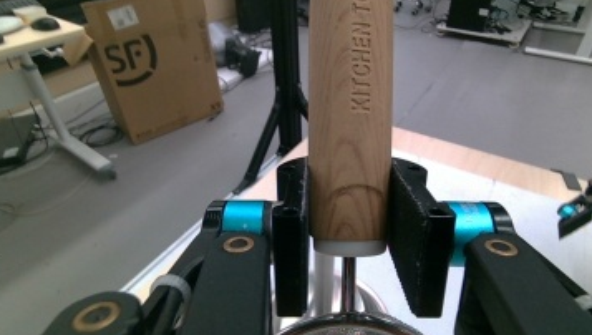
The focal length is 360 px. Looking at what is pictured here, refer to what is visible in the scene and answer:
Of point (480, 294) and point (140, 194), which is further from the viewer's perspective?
point (140, 194)

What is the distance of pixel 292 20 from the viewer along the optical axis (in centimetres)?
135.7

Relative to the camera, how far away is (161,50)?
172.3 centimetres

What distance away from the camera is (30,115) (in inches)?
80.15

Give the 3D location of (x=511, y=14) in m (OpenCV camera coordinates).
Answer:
(1.863, -1.325, 3.009)

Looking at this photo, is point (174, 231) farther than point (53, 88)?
No

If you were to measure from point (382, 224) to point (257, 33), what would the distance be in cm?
323.4

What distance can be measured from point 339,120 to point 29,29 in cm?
164.6

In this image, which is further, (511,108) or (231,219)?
(511,108)

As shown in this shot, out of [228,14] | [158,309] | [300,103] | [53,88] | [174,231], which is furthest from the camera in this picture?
[228,14]

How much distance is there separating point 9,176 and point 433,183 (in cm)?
187.3

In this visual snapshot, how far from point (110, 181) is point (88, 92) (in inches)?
41.78

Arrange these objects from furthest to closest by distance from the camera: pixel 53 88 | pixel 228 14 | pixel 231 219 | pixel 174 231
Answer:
pixel 228 14, pixel 53 88, pixel 174 231, pixel 231 219

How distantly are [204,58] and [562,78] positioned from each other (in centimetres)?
233.2

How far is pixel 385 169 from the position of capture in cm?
10.0

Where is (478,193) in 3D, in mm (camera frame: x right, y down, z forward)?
(289, 41, 553)

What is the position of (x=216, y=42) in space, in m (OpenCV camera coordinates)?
(-0.540, -0.855, 2.493)

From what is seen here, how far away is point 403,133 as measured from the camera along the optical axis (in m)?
0.724

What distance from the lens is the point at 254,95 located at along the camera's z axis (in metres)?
2.273

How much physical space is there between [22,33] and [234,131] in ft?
3.087

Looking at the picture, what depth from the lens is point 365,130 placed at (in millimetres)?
96

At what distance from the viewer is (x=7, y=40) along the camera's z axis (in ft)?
4.059

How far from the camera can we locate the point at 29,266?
1269mm
